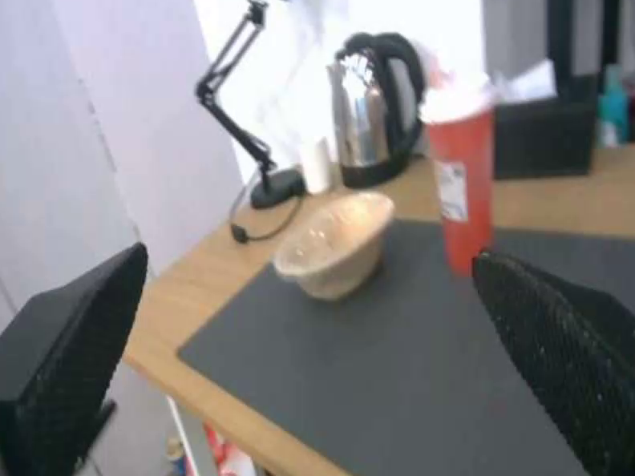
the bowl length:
19 centimeters
